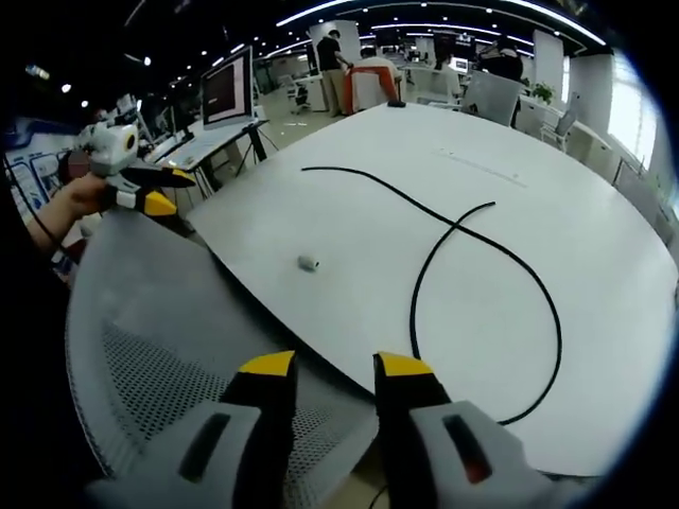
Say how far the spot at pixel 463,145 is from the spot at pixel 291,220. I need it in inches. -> It comes to 22.2 in.
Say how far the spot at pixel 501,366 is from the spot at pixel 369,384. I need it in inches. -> It comes to 6.5 in.
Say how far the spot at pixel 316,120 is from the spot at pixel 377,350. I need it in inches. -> It comes to 161.4 in.
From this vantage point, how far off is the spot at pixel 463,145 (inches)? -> Estimated at 21.9 in.
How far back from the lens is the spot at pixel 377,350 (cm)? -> That's 24.6 cm.
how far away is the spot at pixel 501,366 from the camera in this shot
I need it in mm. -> Roughly 197 mm from the viewpoint.
